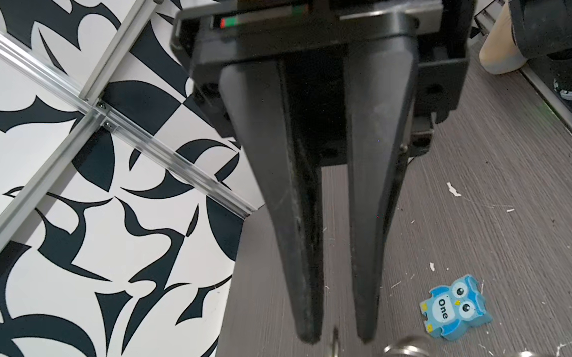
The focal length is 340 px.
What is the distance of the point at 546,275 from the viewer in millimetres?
302

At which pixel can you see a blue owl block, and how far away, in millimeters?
(453, 308), 339 millimeters

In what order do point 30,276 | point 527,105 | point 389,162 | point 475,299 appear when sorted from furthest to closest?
point 30,276 > point 527,105 > point 475,299 > point 389,162

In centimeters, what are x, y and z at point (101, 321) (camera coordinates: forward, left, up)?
(63.6, 32.4, -24.2)

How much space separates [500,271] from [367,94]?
343 millimetres

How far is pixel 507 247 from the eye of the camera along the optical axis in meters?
0.35

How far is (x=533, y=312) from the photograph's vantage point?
0.962 ft

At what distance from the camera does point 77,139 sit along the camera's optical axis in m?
0.76

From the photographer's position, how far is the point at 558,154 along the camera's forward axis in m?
0.36

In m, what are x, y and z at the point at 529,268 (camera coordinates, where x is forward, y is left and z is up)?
(0.318, -0.257, -0.089)

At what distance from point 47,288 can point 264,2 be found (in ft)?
2.19

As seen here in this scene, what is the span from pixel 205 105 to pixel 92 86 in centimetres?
77.5

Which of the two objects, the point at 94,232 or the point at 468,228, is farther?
the point at 94,232

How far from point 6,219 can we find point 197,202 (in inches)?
15.38

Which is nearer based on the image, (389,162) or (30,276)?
(389,162)

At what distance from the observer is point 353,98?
100 mm

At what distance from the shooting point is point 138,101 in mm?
833

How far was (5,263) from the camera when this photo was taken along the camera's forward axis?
594 mm
